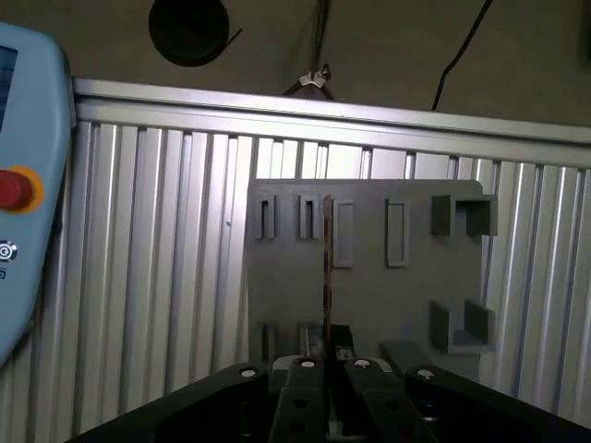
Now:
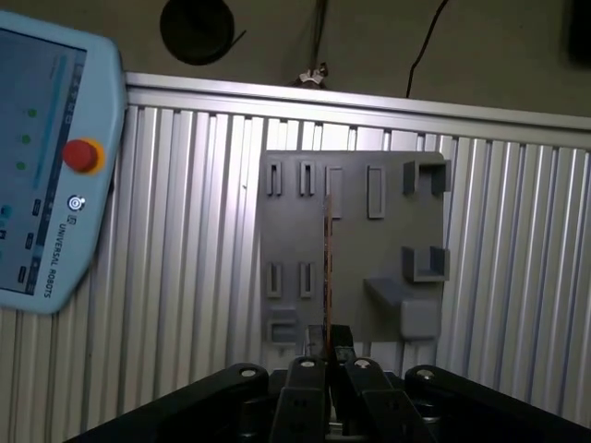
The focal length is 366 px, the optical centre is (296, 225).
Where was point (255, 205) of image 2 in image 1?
[242, 249]
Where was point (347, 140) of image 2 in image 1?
[359, 165]
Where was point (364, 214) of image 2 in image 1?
[381, 262]
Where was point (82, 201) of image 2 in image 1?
[13, 249]
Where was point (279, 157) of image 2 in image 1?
[272, 188]
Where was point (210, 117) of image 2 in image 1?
[184, 136]
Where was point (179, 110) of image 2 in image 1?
[145, 127]
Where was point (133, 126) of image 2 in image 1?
[86, 148]
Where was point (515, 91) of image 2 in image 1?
[532, 96]
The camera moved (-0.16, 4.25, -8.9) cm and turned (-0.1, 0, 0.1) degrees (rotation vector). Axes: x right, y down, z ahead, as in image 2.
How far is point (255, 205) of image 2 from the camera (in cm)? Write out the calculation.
Same point in image 1: (242, 249)
Lens distortion: small
Corrected for the turn = (242, 249) rotated by (0.1, 0, -0.1) degrees = (242, 248)
Disparity in y = 248 - 205 = 43 px
Pixels from centre = 248 - 225 = 23 px
Depth = (focal length * move down - pixels from centre * move ahead) / disparity = (366 * 4.25 - 23 * (-8.9)) / 43 = (1555.5 - (-204.7)) / 43 = 1760.2 / 43 = 40.9 cm
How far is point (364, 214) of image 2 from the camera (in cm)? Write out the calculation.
Same point in image 1: (381, 262)
Lens distortion: small
Corrected for the turn = (381, 262) rotated by (0.1, 0, -0.1) degrees = (381, 261)
Disparity in y = 261 - 214 = 47 px
Pixels from centre = 261 - 225 = 36 px
Depth = (focal length * move down - pixels from centre * move ahead) / disparity = (366 * 4.25 - 36 * (-8.9)) / 47 = (1555.5 - (-320.4)) / 47 = 1875.9 / 47 = 39.9 cm
